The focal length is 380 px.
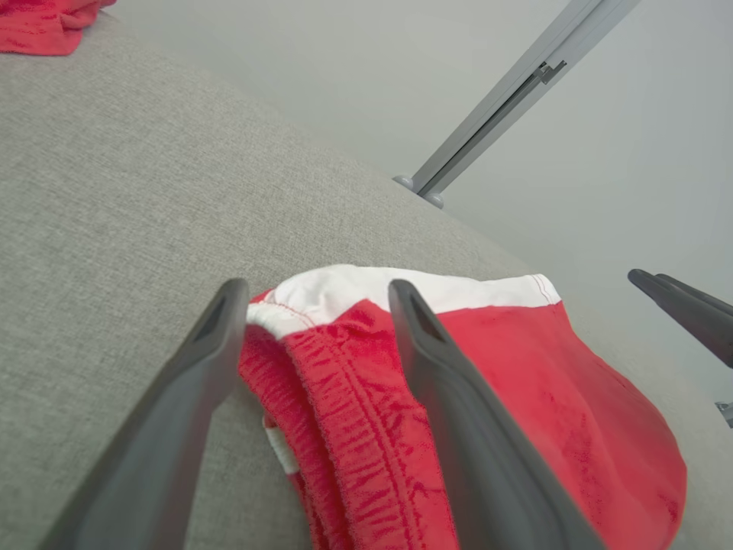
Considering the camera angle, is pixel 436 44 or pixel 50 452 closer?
pixel 50 452

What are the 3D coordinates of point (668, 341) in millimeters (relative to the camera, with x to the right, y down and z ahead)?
(683, 150, 890)

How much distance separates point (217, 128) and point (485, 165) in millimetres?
501

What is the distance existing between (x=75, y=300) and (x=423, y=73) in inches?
21.10

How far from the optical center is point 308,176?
0.867 feet

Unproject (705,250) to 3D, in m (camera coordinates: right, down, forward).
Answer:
(0.614, -0.044, 0.708)

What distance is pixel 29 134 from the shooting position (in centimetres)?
15.5

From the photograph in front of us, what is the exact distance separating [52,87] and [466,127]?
0.538m

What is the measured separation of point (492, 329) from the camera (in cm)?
26.0

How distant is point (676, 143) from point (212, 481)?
73.9 centimetres

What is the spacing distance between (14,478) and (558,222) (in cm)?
76.6

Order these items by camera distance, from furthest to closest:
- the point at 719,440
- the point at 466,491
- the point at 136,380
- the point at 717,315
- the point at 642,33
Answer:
1. the point at 642,33
2. the point at 719,440
3. the point at 717,315
4. the point at 136,380
5. the point at 466,491

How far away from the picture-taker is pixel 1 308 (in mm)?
114

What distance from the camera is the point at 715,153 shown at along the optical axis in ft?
1.908

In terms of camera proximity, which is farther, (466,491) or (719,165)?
(719,165)

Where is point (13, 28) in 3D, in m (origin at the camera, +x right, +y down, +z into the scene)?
(-0.196, -0.138, 0.177)

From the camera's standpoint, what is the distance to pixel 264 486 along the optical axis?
5.23 inches

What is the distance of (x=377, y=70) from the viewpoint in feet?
1.742

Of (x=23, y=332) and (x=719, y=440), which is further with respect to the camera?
(x=719, y=440)

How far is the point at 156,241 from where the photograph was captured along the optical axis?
162mm

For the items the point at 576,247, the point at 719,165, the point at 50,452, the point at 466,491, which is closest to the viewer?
the point at 466,491

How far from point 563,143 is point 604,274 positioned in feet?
1.039

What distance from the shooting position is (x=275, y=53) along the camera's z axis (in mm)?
521
